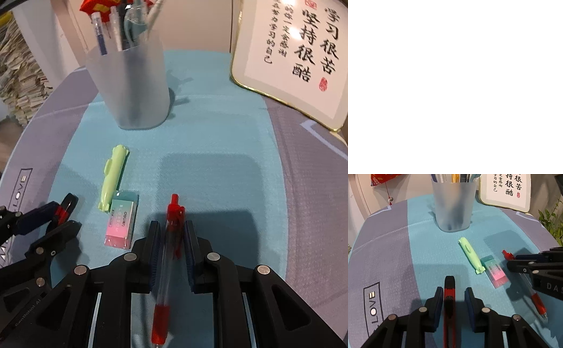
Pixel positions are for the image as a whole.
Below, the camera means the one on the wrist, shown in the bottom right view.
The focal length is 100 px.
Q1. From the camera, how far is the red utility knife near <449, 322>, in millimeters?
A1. 101

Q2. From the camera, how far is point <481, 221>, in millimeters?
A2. 216

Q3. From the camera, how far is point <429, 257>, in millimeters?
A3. 156

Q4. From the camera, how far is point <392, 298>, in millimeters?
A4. 115

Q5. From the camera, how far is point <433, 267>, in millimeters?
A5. 146

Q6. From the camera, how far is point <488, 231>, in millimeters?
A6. 196

